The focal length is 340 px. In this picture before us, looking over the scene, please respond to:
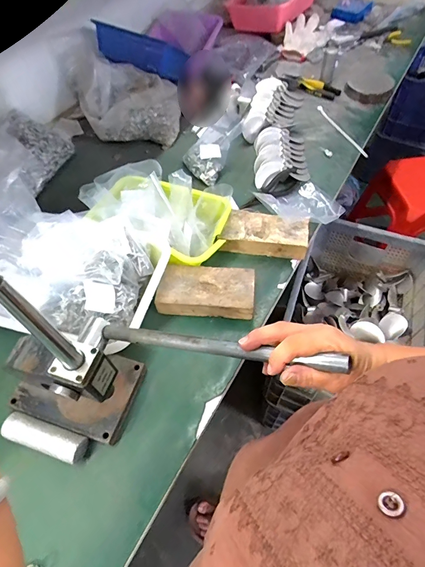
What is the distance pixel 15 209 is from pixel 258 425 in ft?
3.447

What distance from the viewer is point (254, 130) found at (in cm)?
88.7

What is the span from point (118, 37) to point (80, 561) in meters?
1.158

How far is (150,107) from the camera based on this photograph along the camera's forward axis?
884 millimetres

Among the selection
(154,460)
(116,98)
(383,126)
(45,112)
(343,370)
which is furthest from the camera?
(383,126)

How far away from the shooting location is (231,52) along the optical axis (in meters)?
1.095

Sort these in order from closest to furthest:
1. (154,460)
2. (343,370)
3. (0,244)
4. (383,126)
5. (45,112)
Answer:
1. (343,370)
2. (154,460)
3. (0,244)
4. (45,112)
5. (383,126)

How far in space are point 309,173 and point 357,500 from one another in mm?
768

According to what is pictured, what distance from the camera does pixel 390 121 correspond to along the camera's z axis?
160.9 cm

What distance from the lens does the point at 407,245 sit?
100.1 cm

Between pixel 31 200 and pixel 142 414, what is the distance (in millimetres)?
414

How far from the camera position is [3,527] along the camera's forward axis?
0.677 ft

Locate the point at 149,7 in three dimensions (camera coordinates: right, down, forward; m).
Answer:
(-0.200, -0.881, 1.093)

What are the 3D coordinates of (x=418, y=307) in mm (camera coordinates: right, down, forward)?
(573, 67, 950)

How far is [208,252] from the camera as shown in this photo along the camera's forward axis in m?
0.685

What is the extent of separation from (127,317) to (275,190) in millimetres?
462

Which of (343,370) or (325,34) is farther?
(325,34)

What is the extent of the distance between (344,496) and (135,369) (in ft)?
1.412

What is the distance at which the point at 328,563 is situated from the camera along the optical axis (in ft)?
0.535

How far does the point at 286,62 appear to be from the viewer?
1.130 m

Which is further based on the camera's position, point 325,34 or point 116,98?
point 325,34

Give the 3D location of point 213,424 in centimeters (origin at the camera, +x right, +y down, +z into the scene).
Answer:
(0.4, 51.0, 123.9)
